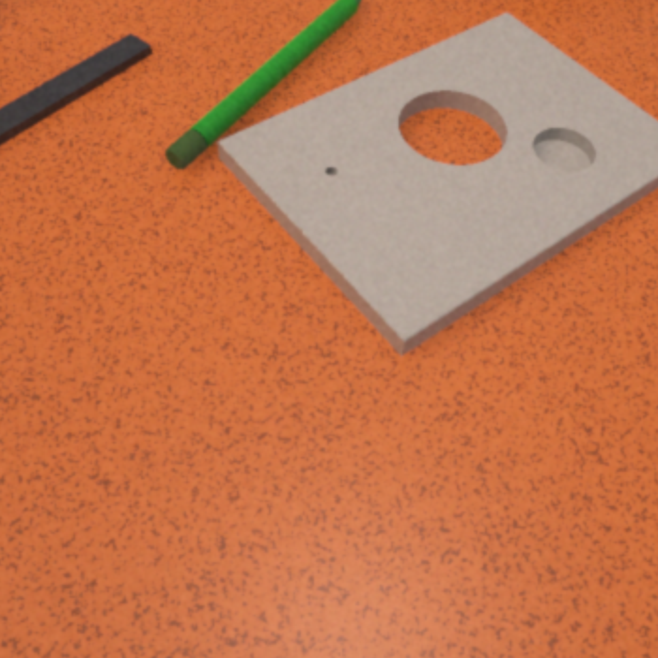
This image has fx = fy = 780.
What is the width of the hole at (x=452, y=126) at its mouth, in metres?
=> around 0.044m
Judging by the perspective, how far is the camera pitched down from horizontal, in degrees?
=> around 56 degrees
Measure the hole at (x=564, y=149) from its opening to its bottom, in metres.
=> around 0.007m
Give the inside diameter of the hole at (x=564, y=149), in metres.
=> around 0.025m
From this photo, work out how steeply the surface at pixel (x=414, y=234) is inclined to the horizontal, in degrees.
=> around 0 degrees
